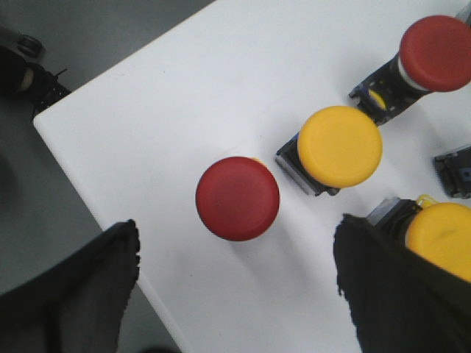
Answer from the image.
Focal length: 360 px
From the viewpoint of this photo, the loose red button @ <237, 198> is 6.3 in away.
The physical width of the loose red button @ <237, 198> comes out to 1.5 in.
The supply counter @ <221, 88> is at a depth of 9.6 in.
